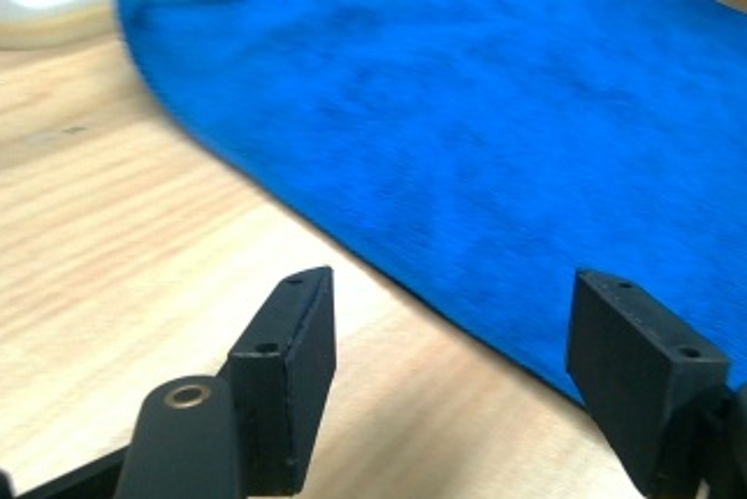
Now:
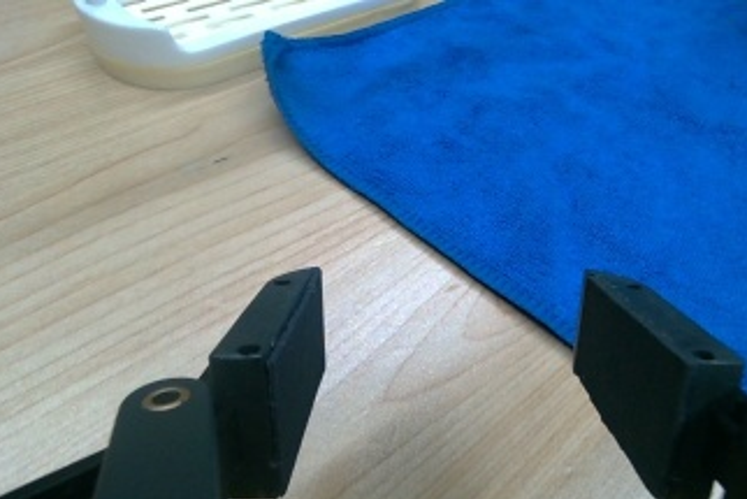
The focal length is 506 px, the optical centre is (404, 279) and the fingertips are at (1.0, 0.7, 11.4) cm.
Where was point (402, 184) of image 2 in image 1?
[279, 154]
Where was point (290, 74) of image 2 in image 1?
[154, 34]
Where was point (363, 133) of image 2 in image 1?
[238, 99]
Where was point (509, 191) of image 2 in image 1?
[392, 159]
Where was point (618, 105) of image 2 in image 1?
[509, 69]
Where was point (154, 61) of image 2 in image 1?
out of view
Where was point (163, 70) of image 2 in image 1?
[4, 26]
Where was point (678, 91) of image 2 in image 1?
[569, 55]
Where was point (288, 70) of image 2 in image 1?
[151, 29]
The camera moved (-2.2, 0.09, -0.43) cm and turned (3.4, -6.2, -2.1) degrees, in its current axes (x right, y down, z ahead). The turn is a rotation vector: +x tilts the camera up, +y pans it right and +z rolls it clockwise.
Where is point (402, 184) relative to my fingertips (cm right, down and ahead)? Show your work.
Same point in image 1: (279, 154)
Lens distortion: small
Corrected for the turn = (279, 154) rotated by (-3.4, 6.2, 2.1) degrees = (341, 184)
Disparity in x = 341 − 402 = -61 px
Pixels from centre = 341 − 404 = -63 px
Depth = (focal length × move right − pixels from centre × move ahead) / disparity = (506 × (-2.2) − (-63) × (-0.43)) / (-61) = (-1113.2 − 27.09) / (-61) = -1140.29 / (-61) = 18.7 cm
Right of the camera = (x − centre x) × depth / focal length = (402 − 404) × 18.7 / 506 = -0.1 cm
Down from the camera = (y − centre y) × depth / focal length = (184 − 279) × 18.7 / 506 = -3.5 cm
From the fingertips = (right, down, depth) − fingertips = (-0.1, -3.5, 18.7) − (1.0, 0.7, 11.4) = (-1.1, -4.2, 7.3) cm
Between the fingers? no
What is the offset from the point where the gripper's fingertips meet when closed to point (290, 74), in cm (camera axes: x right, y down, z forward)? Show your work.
Same point in image 1: (154, 34)
Lens distortion: small
Corrected for the turn = (154, 34) rotated by (-3.4, 6.2, 2.1) degrees = (232, 72)
Disparity in x = 232 − 290 = -58 px
Pixels from centre = 232 − 404 = -172 px
Depth = (focal length × move right − pixels from centre × move ahead) / disparity = (506 × (-2.2) − (-172) × (-0.43)) / (-58) = (-1113.2 − 73.96) / (-58) = -1187.16 / (-58) = 20.5 cm
Right of the camera = (x − centre x) × depth / focal length = (290 − 404) × 20.5 / 506 = -4.6 cm
Down from the camera = (y − centre y) × depth / focal length = (74 − 279) × 20.5 / 506 = -8.3 cm
From the fingertips = (right, down, depth) − fingertips = (-4.6, -8.3, 20.5) − (1.0, 0.7, 11.4) = (-5.6, -9.0, 9.1) cm
Between the fingers? no
